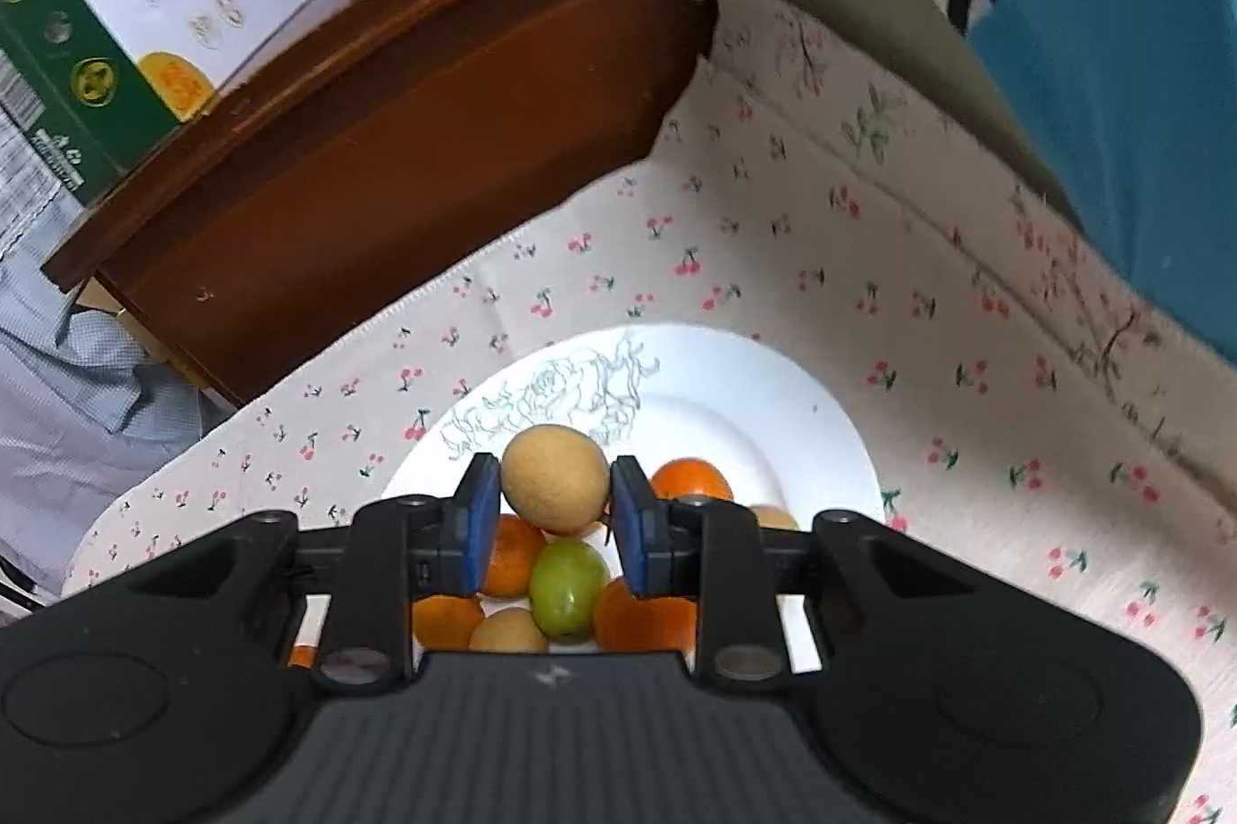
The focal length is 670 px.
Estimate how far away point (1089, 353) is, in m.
0.14
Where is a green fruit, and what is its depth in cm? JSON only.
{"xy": [567, 578], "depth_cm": 20.0}
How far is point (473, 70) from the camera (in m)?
0.34
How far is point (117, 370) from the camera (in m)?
0.59
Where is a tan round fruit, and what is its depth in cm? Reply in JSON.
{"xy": [552, 469], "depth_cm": 14.2}
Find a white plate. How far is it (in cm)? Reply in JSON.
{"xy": [656, 396], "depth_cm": 26.0}
